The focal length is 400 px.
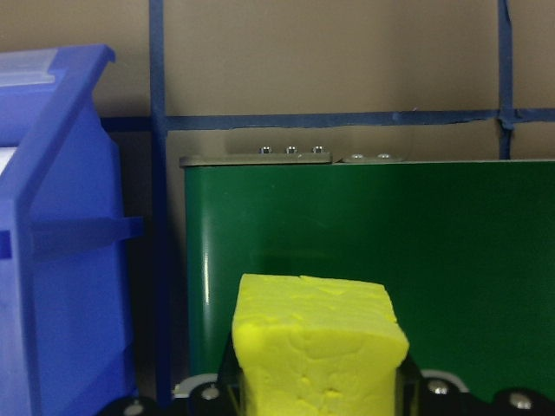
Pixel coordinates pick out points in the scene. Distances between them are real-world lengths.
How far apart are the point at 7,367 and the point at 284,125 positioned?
20.6cm

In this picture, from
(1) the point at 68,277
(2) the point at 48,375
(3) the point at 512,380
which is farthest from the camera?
(3) the point at 512,380

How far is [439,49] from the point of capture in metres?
0.281

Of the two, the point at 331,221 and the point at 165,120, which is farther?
the point at 165,120

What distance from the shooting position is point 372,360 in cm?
12.6

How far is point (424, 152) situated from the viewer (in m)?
0.281

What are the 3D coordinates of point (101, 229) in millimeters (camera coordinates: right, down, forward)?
(-97, 11, 216)

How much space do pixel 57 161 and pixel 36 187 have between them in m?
0.038

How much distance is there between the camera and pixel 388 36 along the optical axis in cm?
28.1

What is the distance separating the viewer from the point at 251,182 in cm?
21.2

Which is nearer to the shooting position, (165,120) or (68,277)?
(68,277)

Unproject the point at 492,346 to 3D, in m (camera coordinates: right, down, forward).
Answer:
(0.111, 0.073, 0.211)

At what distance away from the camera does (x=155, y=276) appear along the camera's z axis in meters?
0.280

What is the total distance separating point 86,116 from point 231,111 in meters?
0.096

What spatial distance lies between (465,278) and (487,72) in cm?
15.7

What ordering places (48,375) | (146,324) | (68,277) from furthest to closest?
1. (146,324)
2. (68,277)
3. (48,375)

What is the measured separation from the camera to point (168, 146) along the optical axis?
28.1 centimetres

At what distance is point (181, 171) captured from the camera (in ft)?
0.917

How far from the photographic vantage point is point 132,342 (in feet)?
0.906

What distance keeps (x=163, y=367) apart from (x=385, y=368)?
0.659 ft

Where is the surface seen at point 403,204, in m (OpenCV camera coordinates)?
(0.065, -0.002, 0.212)

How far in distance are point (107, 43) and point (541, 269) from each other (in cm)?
30.7

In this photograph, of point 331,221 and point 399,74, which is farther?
point 399,74
